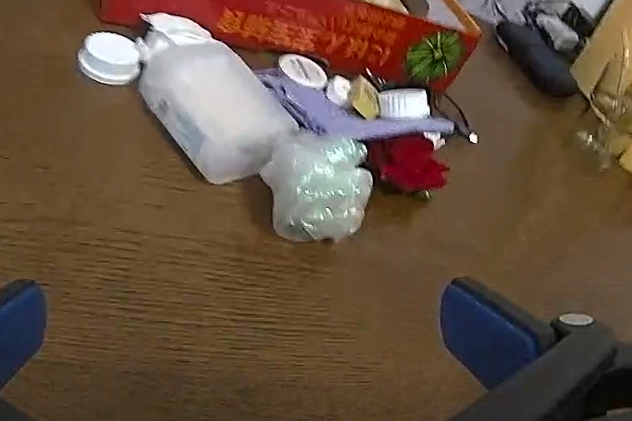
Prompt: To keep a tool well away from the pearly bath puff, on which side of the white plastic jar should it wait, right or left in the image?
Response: left

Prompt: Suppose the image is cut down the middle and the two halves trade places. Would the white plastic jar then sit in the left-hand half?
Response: no

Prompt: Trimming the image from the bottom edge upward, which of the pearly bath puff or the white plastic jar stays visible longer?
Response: the white plastic jar

